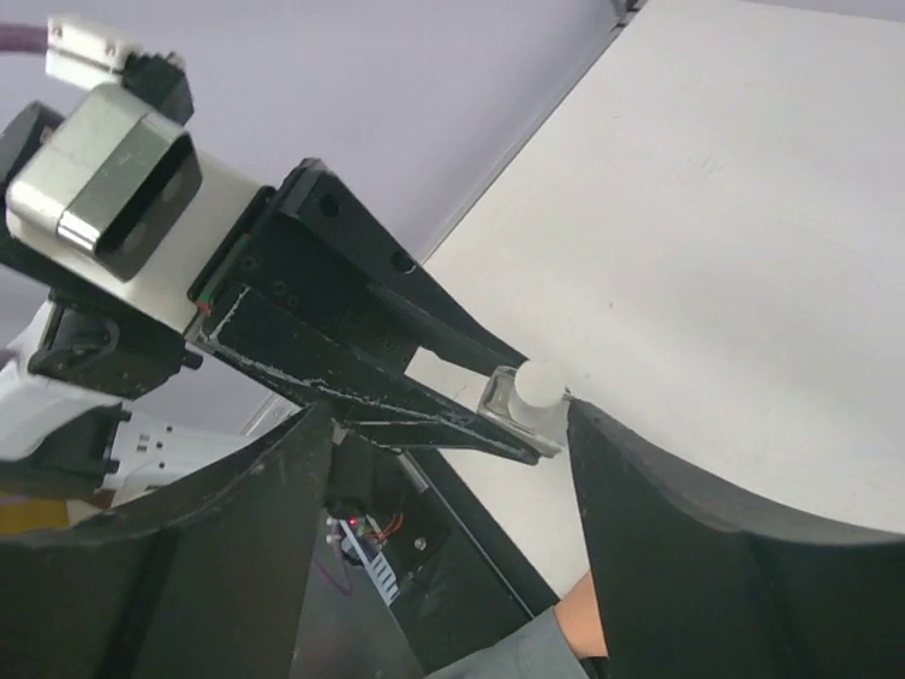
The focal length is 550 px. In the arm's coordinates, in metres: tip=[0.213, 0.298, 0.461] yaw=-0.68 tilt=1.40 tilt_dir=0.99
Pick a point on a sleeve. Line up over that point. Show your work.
Sleeve: pixel (535, 651)
Spot straight below the gripper: (713, 567)
Error right in the picture ≈ -0.157 m
Error up in the picture ≈ -0.065 m
Picture right, in the arm's axes = (cos(yaw), sin(yaw)) = (cos(-0.68), sin(-0.68)) = (0.778, -0.629)
Picture up, in the arm's axes = (-sin(yaw), cos(yaw)) = (0.629, 0.778)
Move = error right × picture right + error up × picture up = -0.157 × (0.778, -0.629) + (-0.065) × (0.629, 0.778) = (-0.163, 0.048) m
Target = tip + move = (0.213, 0.298) + (-0.163, 0.048) = (0.050, 0.346) m
Length of the move = √((-0.163)² + 0.048²) = 0.170 m
Lined up before the move (within 0.02 m)? 0.170 ≥ 0.02, so no
